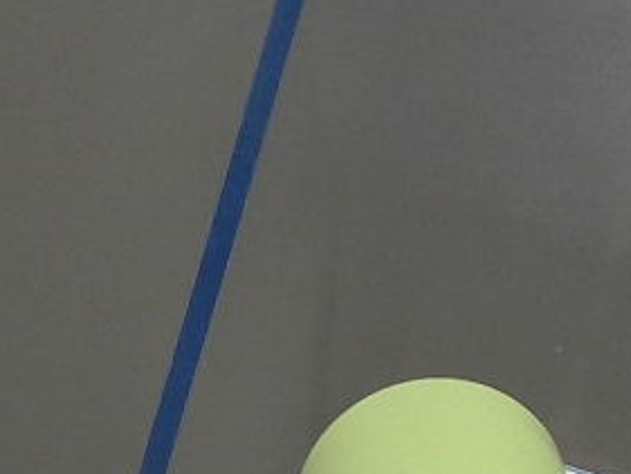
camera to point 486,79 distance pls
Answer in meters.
0.368 meters.
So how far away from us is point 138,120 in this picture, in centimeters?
39.7 centimeters.
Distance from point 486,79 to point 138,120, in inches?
5.1 inches.
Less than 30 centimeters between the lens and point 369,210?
No.
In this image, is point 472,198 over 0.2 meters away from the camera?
Yes.
